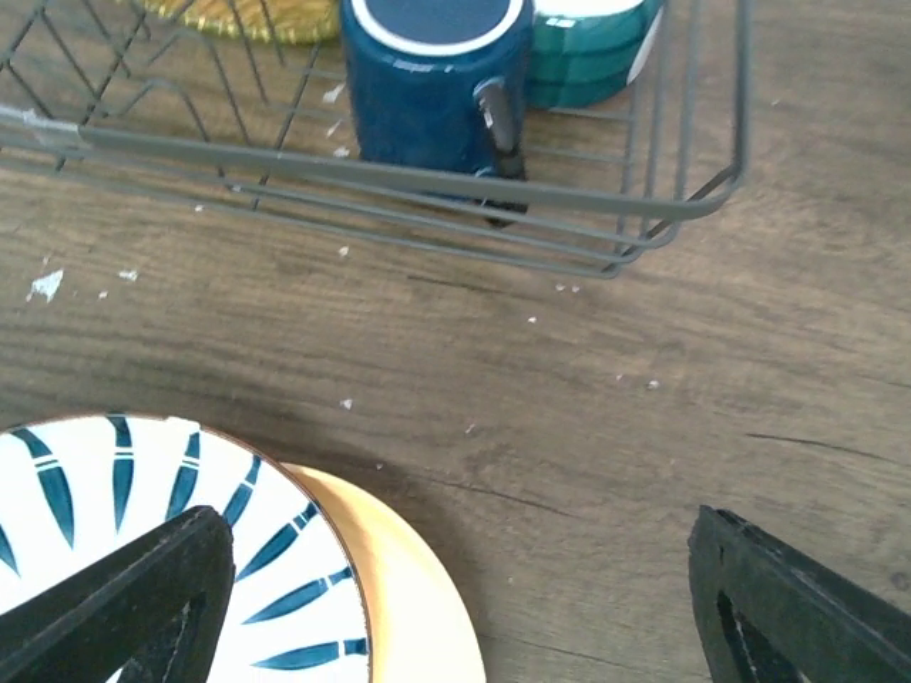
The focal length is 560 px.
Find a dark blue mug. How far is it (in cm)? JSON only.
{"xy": [437, 67], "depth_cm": 21.7}
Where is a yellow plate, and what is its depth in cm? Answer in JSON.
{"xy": [422, 632], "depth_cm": 22.5}
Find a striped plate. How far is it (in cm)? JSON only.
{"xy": [90, 483], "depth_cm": 21.5}
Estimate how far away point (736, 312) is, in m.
0.30
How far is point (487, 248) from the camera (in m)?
0.31
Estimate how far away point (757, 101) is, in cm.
34.8
